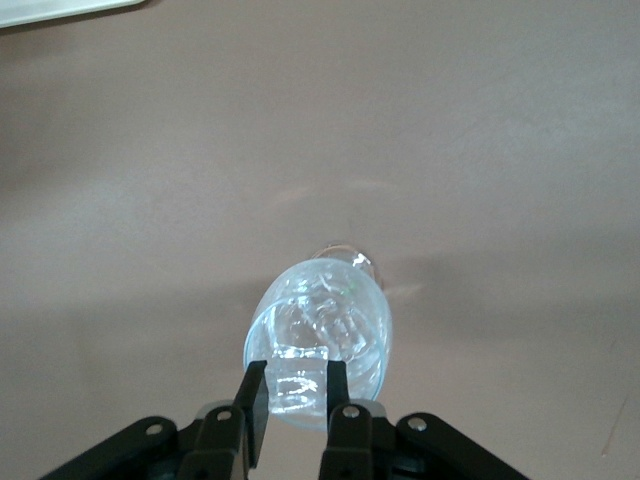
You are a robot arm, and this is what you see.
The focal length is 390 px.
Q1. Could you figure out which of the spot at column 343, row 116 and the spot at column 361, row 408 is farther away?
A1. spot at column 343, row 116

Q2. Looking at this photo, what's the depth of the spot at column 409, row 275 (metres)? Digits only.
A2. 0.359

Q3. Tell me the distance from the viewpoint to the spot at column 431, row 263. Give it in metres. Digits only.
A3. 0.356

